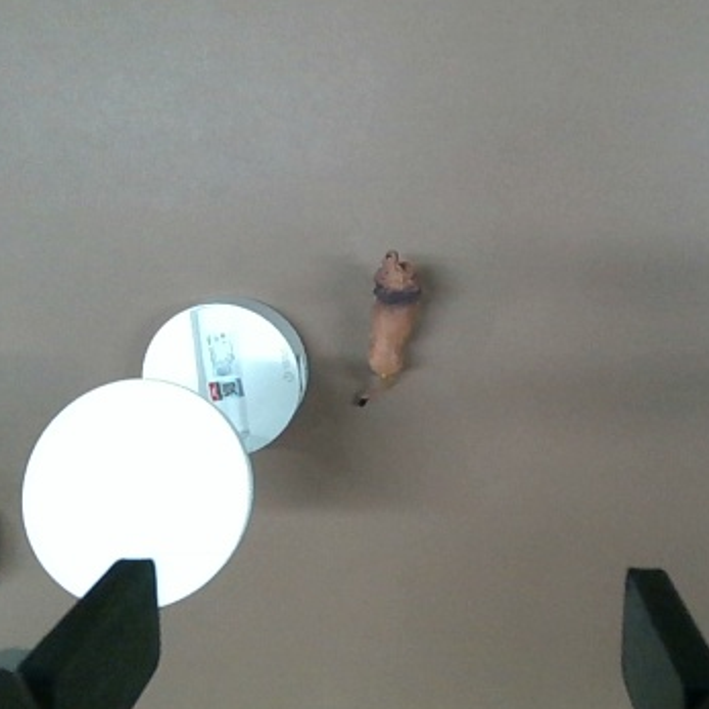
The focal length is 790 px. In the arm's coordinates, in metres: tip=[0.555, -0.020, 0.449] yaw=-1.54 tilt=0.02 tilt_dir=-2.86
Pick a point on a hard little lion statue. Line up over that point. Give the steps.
Hard little lion statue: at (397, 305)
Spot straight below the gripper: (426, 331)
Offset right in the picture ≈ -0.019 m
Offset up in the picture ≈ 0.028 m
Picture right, in the arm's axes = (cos(yaw), sin(yaw)) = (cos(-1.54), sin(-1.54)) = (0.031, -1.000)
Picture up, in the arm's axes = (-sin(yaw), cos(yaw)) = (1.000, 0.031)
Move = offset right × picture right + offset up × picture up = -0.019 × (0.031, -1.000) + 0.028 × (1.000, 0.031) = (0.027, 0.020) m
Target = tip + move = (0.555, -0.020) + (0.027, 0.020) = (0.582, 0.000) m
Length of the move = √(0.027² + 0.020²) = 0.034 m
Lined up to begin with (within 0.02 m)? 0.034 ≥ 0.02, so no
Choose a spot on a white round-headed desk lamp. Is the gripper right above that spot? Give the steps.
White round-headed desk lamp: at (137, 473)
Spot straight below the gripper: (426, 331)
Offset right in the picture ≈ -0.147 m
Offset up in the picture ≈ -0.043 m
Picture right, in the arm's axes = (cos(yaw), sin(yaw)) = (cos(-1.54), sin(-1.54)) = (0.031, -1.000)
Picture up, in the arm's axes = (-sin(yaw), cos(yaw)) = (1.000, 0.031)
Move = offset right × picture right + offset up × picture up = -0.147 × (0.031, -1.000) + (-0.043) × (1.000, 0.031) = (-0.048, 0.146) m
Target = tip + move = (0.555, -0.020) + (-0.048, 0.146) = (0.507, 0.126) m
Length of the move = √((-0.048)² + 0.146²) = 0.154 m
Lined up (within 0.02 m)? 0.154 ≥ 0.02, so no
